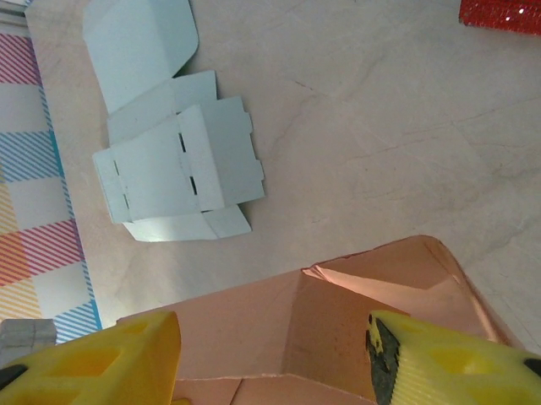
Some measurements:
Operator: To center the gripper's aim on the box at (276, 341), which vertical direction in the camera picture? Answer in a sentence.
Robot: For the jaws to point directly at the box at (276, 341), the camera frame direction is down.
